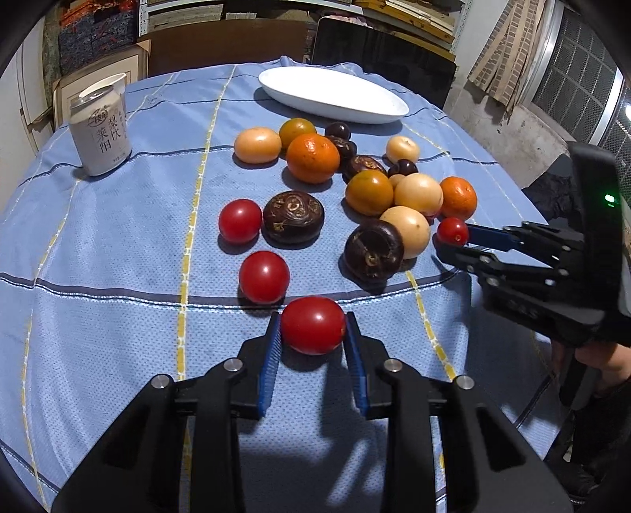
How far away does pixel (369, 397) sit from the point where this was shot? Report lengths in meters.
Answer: Somewhere near 0.063 meters.
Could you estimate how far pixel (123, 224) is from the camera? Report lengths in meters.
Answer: I'd estimate 0.152 meters.
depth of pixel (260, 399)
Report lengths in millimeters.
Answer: Maybe 64 millimeters.
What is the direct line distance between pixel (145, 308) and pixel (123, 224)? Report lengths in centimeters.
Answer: About 8.2 centimeters.
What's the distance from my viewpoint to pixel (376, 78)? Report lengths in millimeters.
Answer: The camera is 556 millimeters from pixel (376, 78).
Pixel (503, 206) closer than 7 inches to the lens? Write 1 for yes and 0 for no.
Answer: 0
